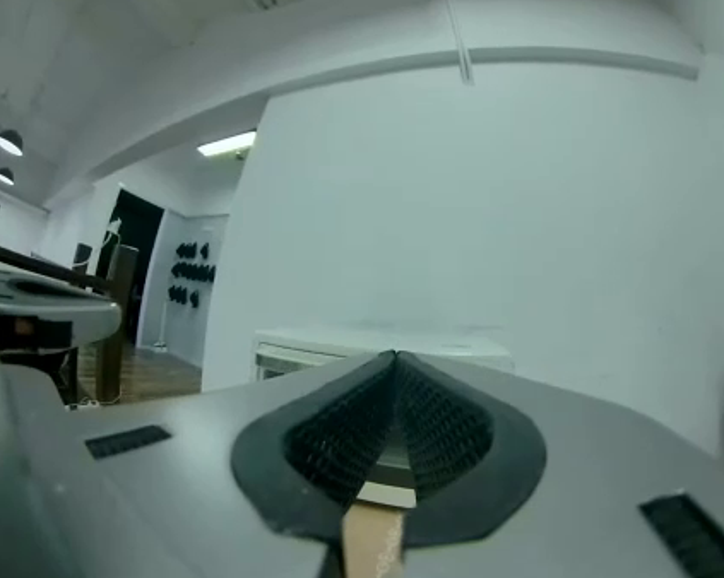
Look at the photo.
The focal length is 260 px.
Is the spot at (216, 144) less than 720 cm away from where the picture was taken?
Yes

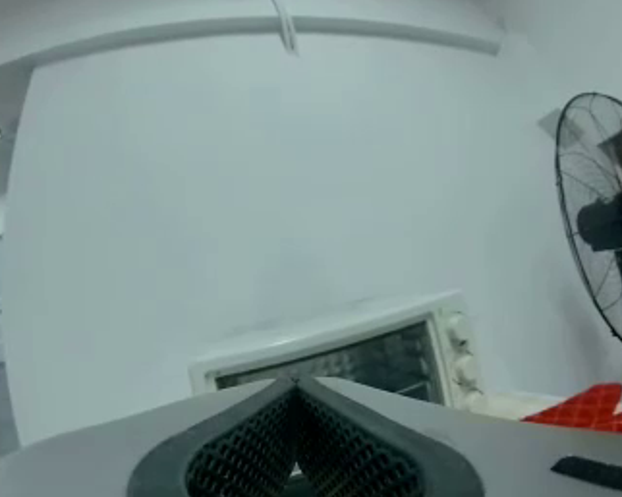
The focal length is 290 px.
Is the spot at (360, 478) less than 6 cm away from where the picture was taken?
No

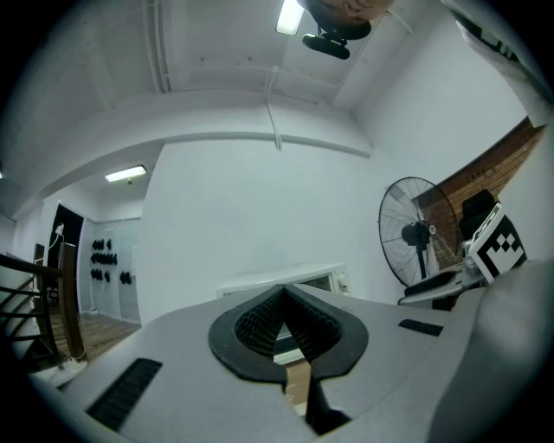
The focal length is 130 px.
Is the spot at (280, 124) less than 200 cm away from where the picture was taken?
Yes

